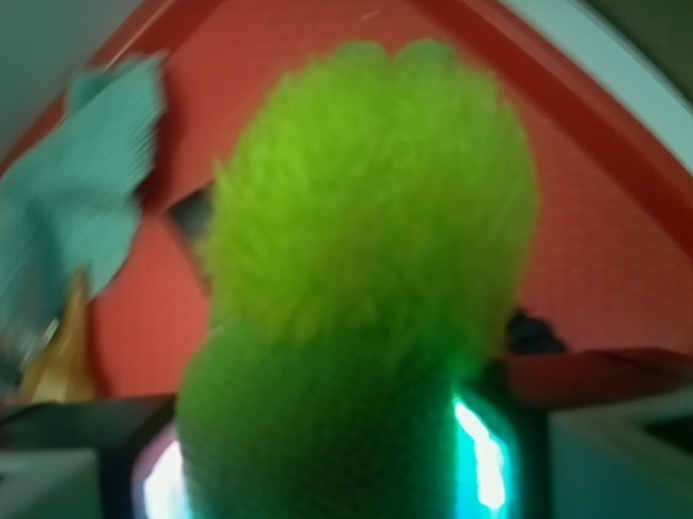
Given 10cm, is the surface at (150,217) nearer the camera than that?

no

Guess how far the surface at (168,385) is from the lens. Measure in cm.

17.5

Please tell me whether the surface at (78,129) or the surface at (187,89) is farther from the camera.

surface at (187,89)

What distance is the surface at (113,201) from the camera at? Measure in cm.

16.8

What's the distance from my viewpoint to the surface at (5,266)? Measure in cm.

15.0

